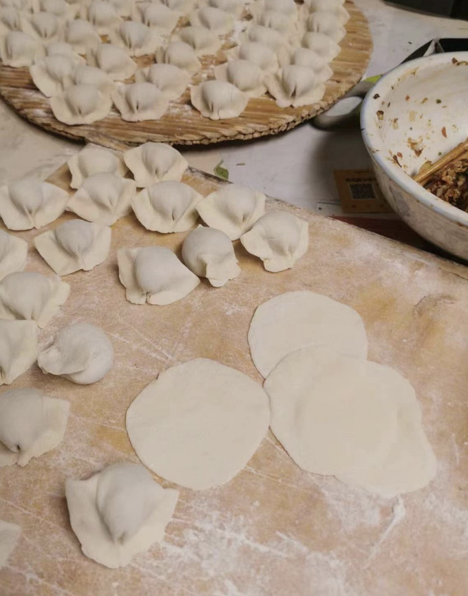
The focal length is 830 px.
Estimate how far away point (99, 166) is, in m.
0.622
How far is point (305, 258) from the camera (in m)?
0.580
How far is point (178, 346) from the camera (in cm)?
53.1
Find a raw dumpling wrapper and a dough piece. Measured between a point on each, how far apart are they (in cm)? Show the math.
Raw dumpling wrapper: at (118, 513), depth ≈ 44.6 cm
Dough piece: at (198, 423), depth ≈ 49.5 cm
Gap in the image plane ≈ 5.8 cm
Depth gap = 49.5 - 44.6 = 4.9 cm
Distance = √(gap in the image plane² + depth gap²) = √(5.8² + 4.9²) = 7.6 cm
